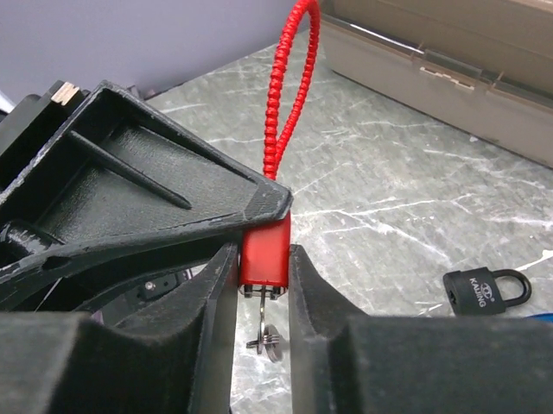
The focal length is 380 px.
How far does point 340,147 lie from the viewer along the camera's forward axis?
0.553 m

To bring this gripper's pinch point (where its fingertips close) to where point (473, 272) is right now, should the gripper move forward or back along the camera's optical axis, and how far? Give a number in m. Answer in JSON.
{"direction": "forward", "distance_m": 0.275}

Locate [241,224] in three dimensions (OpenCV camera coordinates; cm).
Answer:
(-1.2, 0.6, 13.4)

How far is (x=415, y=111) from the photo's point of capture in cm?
55.4

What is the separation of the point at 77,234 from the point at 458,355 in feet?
0.434

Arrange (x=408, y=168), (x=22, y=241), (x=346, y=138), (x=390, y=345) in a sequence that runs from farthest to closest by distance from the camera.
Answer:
(x=346, y=138) → (x=408, y=168) → (x=22, y=241) → (x=390, y=345)

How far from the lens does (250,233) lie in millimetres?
138

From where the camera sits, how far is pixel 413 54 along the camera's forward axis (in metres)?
0.453

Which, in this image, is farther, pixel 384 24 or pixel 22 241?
pixel 384 24

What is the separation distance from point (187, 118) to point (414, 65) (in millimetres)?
363

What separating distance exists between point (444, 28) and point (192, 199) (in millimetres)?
413

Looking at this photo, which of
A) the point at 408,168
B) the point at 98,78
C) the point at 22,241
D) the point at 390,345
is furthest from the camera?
the point at 98,78

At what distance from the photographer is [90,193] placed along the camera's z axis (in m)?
0.137

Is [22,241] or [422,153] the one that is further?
[422,153]

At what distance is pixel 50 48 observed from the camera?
1.877 ft

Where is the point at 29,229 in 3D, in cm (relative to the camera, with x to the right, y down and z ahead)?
(-8.3, 0.8, 12.5)

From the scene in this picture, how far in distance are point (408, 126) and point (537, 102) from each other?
17.2 centimetres

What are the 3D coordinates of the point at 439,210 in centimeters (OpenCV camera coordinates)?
(21.3, 0.4, 48.6)

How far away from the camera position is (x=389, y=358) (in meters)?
0.031

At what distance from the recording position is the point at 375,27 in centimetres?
48.4

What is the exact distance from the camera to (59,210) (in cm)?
13.5

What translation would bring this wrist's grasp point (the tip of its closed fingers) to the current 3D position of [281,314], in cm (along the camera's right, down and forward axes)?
(1.1, 11.5, 31.6)

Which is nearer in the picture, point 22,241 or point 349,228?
point 22,241

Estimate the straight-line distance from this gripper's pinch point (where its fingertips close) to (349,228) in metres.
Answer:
0.364

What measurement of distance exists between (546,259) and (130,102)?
1.607ft

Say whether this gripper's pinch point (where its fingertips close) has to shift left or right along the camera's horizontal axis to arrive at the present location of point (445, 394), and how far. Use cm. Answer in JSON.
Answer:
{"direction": "right", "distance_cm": 1.8}

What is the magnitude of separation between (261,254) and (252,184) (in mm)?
26
